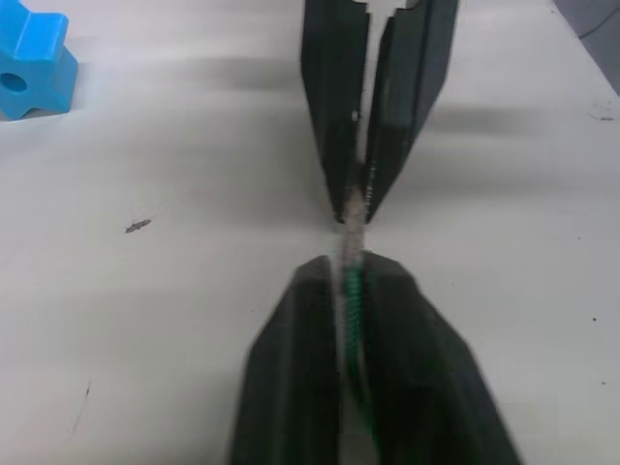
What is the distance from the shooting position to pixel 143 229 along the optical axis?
0.364 ft

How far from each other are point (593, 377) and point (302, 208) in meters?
0.08

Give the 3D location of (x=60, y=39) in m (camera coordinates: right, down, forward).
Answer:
(-0.087, -0.066, 0.131)

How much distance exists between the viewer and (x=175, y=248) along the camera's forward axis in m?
0.11

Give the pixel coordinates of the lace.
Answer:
(354, 292)

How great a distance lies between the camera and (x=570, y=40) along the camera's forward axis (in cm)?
15.5

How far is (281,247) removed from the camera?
4.17 inches

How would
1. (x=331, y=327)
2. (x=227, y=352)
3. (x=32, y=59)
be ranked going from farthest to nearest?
(x=32, y=59) > (x=227, y=352) > (x=331, y=327)

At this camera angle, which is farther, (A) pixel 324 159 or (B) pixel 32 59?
(B) pixel 32 59

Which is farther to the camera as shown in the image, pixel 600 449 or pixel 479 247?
pixel 479 247

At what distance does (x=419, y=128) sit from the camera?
3.64 inches

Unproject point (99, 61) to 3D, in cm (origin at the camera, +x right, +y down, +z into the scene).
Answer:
(-8.7, -7.0, 15.5)

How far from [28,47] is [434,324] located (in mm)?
149

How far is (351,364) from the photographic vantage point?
0.08 m

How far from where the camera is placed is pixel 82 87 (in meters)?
0.15

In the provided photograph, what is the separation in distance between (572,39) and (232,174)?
0.15m

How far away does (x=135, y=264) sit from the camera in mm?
105
